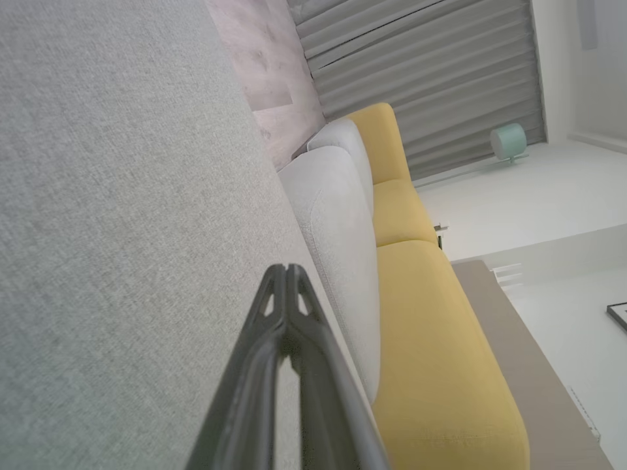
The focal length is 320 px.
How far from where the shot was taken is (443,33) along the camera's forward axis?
122.15 inches

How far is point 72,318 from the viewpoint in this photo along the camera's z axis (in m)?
0.118

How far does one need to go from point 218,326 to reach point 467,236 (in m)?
2.239

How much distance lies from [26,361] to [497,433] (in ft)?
3.061

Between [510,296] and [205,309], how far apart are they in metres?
2.131

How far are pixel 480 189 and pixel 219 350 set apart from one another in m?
3.036

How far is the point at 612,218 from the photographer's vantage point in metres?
1.850

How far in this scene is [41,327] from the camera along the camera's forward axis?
106 millimetres

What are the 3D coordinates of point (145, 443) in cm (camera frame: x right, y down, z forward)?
(-7.6, 9.5, 13.2)

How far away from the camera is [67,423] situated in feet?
0.347

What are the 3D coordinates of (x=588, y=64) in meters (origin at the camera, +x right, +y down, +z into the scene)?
(2.336, -1.450, 2.856)

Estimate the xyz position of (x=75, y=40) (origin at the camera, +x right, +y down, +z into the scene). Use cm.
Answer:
(-12.5, -10.3, 15.6)

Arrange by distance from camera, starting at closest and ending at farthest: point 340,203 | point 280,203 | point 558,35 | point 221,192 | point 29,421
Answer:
point 29,421 → point 221,192 → point 280,203 → point 340,203 → point 558,35

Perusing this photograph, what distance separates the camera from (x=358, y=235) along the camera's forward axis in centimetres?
100.6

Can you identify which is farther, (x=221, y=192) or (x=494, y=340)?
(x=494, y=340)

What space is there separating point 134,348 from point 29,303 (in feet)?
0.163

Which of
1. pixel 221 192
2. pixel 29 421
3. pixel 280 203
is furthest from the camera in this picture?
pixel 280 203

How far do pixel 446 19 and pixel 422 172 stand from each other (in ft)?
4.644

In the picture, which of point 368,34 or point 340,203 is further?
point 368,34

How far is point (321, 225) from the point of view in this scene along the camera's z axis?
0.684m

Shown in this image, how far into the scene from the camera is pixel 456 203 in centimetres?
269.6

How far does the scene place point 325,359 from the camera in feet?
0.218

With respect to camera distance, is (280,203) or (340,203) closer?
(280,203)
